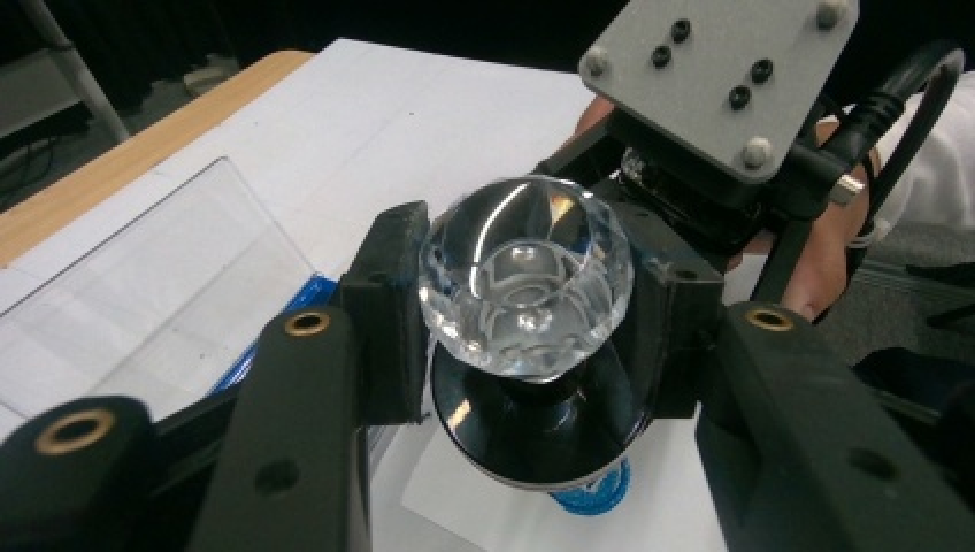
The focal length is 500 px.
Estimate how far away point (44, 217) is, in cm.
39.8
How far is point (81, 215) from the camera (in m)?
0.396
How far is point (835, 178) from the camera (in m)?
0.112
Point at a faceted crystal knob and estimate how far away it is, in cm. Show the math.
Position in the image: (525, 267)
Opposite edges: (450, 351), (599, 201)
Size in pixels = √((599 - 450)² + (351 - 201)²) = 211 px
Real size ≈ 4.1 cm
Depth = focal length × real size / size in pixels = 500 × 4.1 / 211 = 9.7 cm
